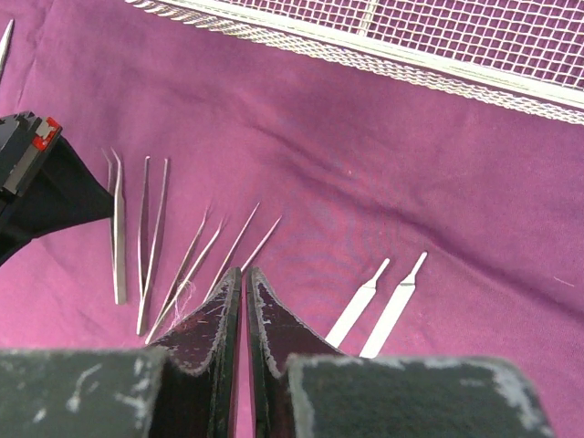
pixel (50, 18) camera depth - 295 millimetres
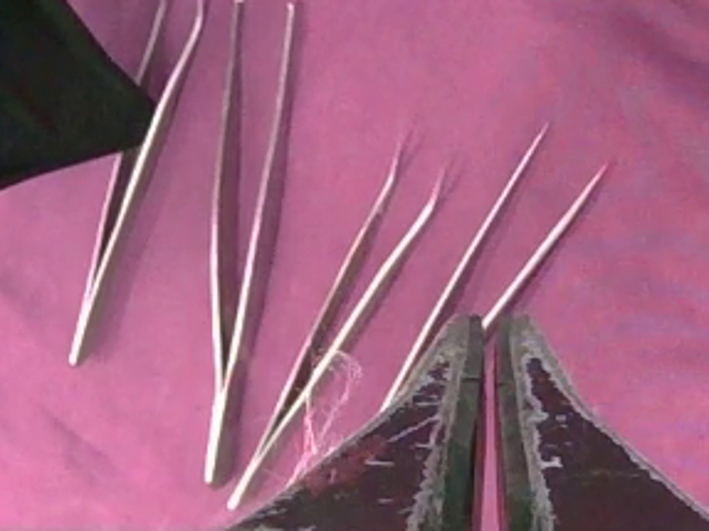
pixel (537, 188) camera depth - 257 millimetres
